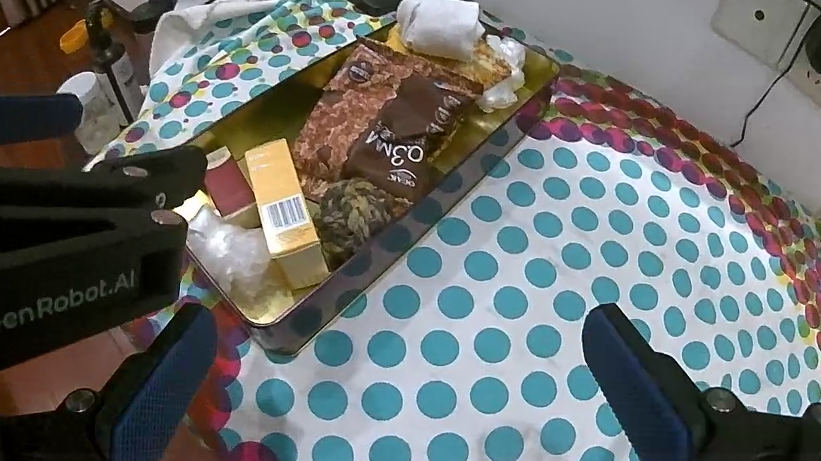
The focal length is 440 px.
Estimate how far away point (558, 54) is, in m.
0.48
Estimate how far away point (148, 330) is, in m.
0.25
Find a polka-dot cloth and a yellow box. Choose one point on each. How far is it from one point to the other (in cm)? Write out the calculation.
Polka-dot cloth: pixel (442, 455), depth: about 21.8 cm
Yellow box: pixel (285, 219), depth: about 24.8 cm
Gap in the image plane: about 16.7 cm
Depth gap = 24.8 - 21.8 = 3.0 cm
Straight-line distance = sqrt(gap in the image plane^2 + depth gap^2) = sqrt(16.7^2 + 3.0^2) = 17.0 cm
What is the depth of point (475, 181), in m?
0.34
